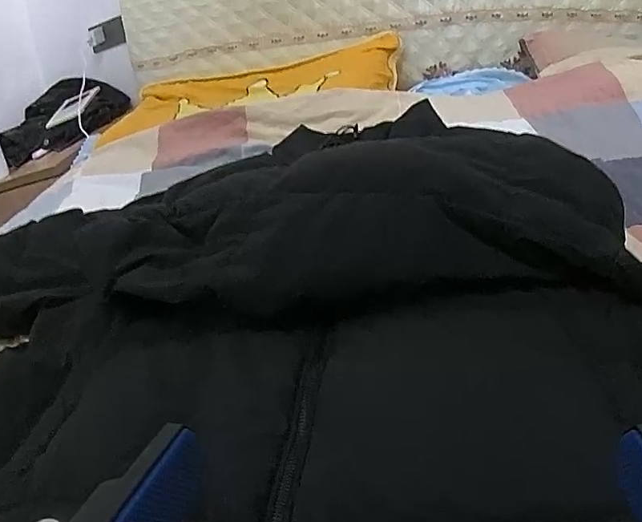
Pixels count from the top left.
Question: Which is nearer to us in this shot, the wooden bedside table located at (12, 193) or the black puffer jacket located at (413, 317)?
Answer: black puffer jacket

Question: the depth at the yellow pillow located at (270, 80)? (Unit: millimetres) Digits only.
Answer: 934

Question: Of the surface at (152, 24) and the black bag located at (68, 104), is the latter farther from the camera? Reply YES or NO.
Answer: YES

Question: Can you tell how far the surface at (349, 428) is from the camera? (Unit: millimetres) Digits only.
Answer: 237

